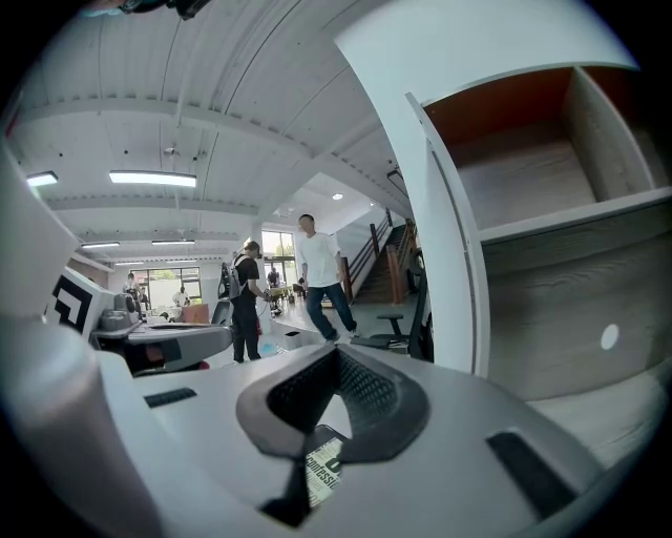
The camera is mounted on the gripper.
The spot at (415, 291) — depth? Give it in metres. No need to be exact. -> ~3.88 metres.
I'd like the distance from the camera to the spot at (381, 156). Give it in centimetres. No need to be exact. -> ~212 centimetres.
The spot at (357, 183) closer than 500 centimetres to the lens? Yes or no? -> Yes.
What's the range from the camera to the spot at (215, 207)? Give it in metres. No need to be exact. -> ~2.54 metres.
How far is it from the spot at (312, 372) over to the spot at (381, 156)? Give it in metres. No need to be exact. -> ~2.81 metres.
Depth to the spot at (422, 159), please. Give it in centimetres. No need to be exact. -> ~27 centimetres.
